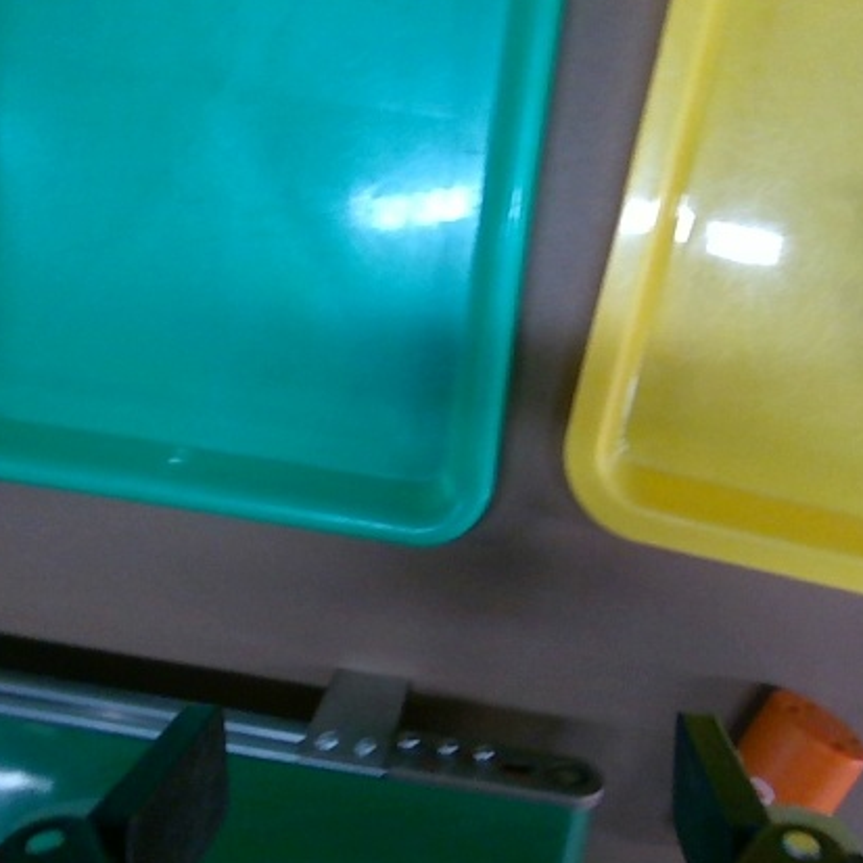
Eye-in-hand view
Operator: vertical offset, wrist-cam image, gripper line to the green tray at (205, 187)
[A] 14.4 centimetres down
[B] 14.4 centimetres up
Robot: [B] 14.4 centimetres up
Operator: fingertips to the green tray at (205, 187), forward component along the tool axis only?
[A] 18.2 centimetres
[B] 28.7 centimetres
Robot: [A] 18.2 centimetres
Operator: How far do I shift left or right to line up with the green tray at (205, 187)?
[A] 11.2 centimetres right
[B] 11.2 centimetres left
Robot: [B] 11.2 centimetres left
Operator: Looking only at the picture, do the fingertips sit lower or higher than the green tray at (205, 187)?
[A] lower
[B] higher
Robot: [A] lower
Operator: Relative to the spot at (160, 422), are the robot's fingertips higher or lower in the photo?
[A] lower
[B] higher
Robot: [A] lower
